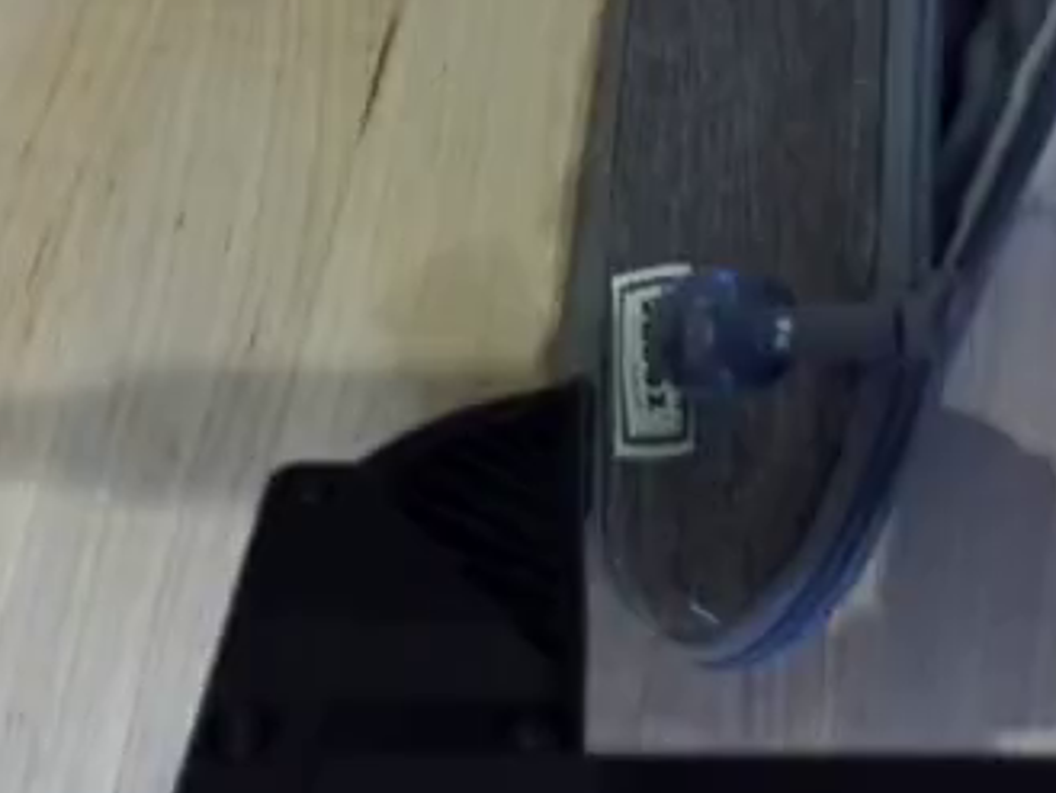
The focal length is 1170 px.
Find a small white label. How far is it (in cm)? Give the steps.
Position in the image: (656, 422)
Edges: (651, 271), (655, 457)
Span in the image = sqrt((655 - 651)^2 + (457 - 271)^2) = 186 px
Physical span ≈ 3.4 cm
Distance = focal length * physical span / span in the image = 1170 * 3.4 / 186 = 21.4 cm
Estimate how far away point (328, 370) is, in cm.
26.4
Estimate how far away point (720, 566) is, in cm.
21.3
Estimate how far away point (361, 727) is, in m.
0.12
